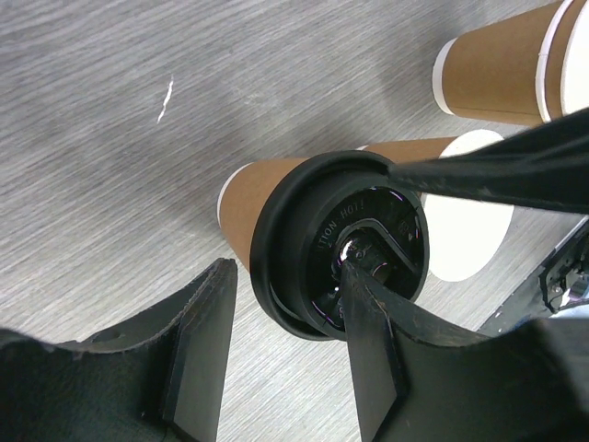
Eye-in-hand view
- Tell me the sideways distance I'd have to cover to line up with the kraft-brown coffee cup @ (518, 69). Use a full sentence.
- Seen from the wrist camera, the kraft-brown coffee cup @ (518, 69) is offset from the fingertips by 14.5 cm to the right.
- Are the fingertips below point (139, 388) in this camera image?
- No.
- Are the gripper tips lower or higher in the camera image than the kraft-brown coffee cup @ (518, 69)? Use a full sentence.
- The gripper tips are lower in the camera image.
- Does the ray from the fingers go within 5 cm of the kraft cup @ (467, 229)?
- no
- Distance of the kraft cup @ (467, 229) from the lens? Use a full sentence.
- In camera coordinates, the kraft cup @ (467, 229) has a depth of 20.8 cm.
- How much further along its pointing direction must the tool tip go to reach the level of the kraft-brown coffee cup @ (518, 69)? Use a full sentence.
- In the pointing direction, the distance still to close between the jaws and the kraft-brown coffee cup @ (518, 69) is 13.6 cm.
